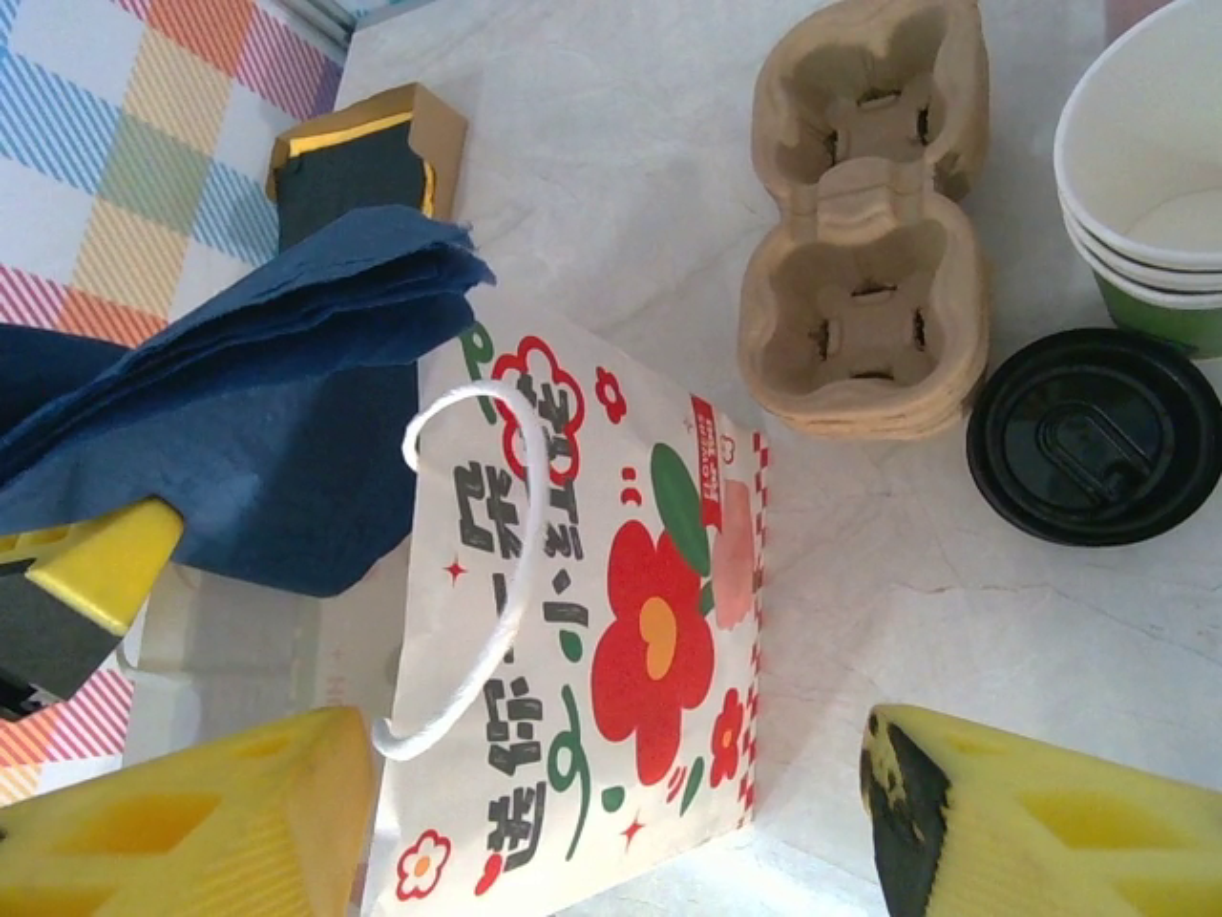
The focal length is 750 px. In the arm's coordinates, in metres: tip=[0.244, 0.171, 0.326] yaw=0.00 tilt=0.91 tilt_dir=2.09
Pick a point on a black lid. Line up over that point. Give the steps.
Black lid: pixel (1096, 425)
Spot straight below the gripper: (977, 699)
Offset right in the picture ≈ 0.066 m
Offset up in the picture ≈ 0.112 m
Picture right, in the arm's axes = (cos(yaw), sin(yaw)) = (cos(0.00), sin(0.00)) = (1.000, 0.000)
Picture up, in the arm's axes = (-sin(yaw), cos(yaw)) = (0.000, 1.000)
Move = offset right * picture right + offset up * picture up = 0.066 * (1.000, 0.000) + 0.112 * (0.000, 1.000) = (0.066, 0.112) m
New position = tip + move = (0.244, 0.171) + (0.066, 0.112) = (0.310, 0.283) m
Length of the move = sqrt(0.066^2 + 0.112^2) = 0.130 m
Lined up before the move (within 0.02 m)? 0.130 >= 0.02, so no
